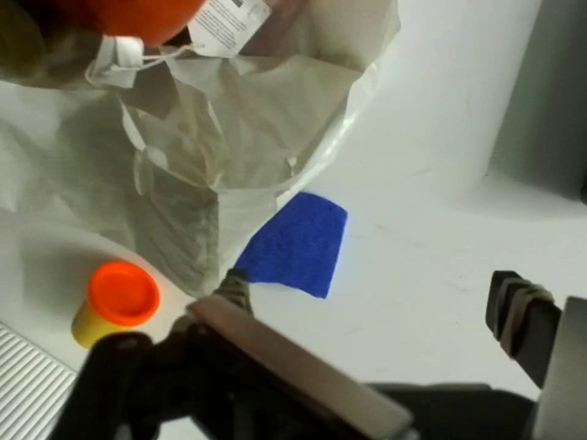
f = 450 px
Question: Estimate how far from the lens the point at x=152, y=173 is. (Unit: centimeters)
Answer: approx. 19.1 centimeters

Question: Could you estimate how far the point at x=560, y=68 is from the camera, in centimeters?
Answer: approx. 25.3 centimeters

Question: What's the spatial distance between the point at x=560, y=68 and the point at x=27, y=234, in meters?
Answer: approx. 0.381 meters

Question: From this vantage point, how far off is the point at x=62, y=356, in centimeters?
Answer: approx. 38.8 centimeters

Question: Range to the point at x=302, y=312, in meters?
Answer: approx. 0.333 meters

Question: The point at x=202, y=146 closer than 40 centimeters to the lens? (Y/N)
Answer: Y

